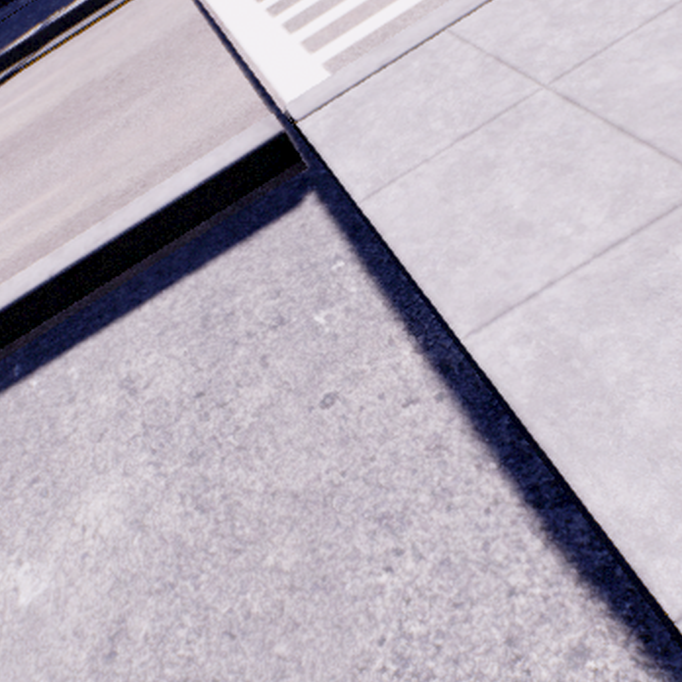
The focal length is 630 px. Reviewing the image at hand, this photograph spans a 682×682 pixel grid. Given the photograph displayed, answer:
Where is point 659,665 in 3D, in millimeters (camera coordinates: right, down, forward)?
(985, 993, 1985)

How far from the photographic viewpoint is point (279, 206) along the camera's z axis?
473 cm

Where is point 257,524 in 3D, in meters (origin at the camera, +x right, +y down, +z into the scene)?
(-0.40, 0.87, 3.09)

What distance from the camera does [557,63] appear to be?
3534mm

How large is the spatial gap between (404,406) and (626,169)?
1526 mm

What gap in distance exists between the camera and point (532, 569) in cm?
240

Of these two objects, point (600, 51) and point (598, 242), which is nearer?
point (598, 242)

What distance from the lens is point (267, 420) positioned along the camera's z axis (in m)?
3.49

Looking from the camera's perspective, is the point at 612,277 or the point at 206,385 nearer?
the point at 612,277

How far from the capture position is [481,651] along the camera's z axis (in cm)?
226

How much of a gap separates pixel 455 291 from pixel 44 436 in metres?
3.01

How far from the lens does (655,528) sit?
6.31ft

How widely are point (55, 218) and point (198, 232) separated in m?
1.98

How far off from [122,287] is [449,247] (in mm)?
3009

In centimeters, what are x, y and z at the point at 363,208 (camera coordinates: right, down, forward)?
(13, -76, 349)

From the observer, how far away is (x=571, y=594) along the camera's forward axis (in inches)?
89.3

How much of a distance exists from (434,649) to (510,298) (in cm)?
139

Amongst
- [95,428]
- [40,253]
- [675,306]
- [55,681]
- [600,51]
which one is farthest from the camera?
[40,253]

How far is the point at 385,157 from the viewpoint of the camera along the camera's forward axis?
370 centimetres

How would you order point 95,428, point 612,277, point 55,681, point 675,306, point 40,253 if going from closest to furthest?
point 675,306, point 612,277, point 55,681, point 95,428, point 40,253

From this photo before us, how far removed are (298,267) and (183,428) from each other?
1277 mm

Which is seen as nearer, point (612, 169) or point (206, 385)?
point (612, 169)

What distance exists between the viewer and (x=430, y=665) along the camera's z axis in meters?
2.29
